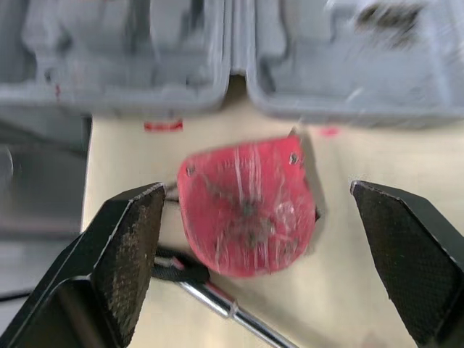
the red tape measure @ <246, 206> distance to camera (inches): 5
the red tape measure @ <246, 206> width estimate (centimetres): 6
